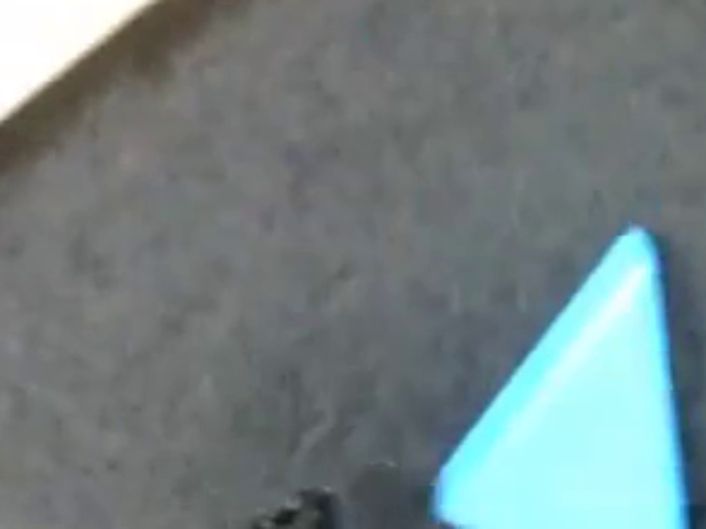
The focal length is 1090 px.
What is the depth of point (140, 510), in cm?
13.5
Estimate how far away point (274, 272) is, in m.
0.12
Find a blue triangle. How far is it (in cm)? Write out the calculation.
Location: (584, 443)
Edge pixels: (455, 451), (680, 434)
Size in the image = √((680 − 455)² + (451 − 434)²) = 226 px
Physical size ≈ 2.5 cm
Depth = focal length × physical size ÷ size in the image = 1090 × 2.5 ÷ 226 = 12.1 cm
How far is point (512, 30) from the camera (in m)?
0.10
